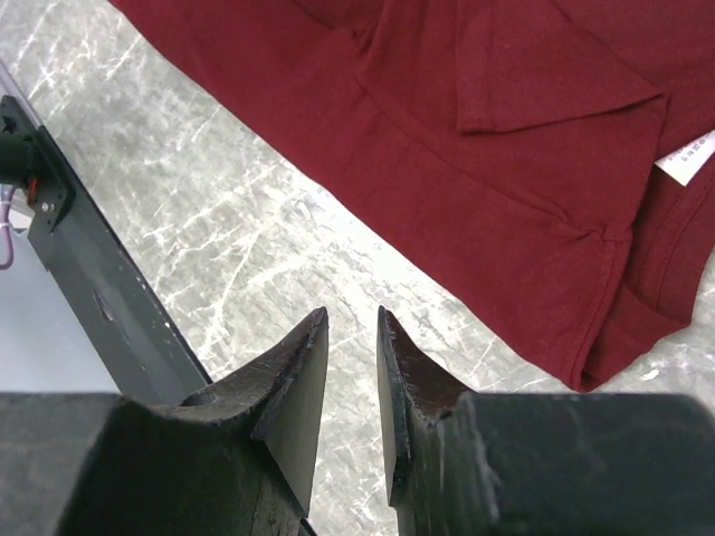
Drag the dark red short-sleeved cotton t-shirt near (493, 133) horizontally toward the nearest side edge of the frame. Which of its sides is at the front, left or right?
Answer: right
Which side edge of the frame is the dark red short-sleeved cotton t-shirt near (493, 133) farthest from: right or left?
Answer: left
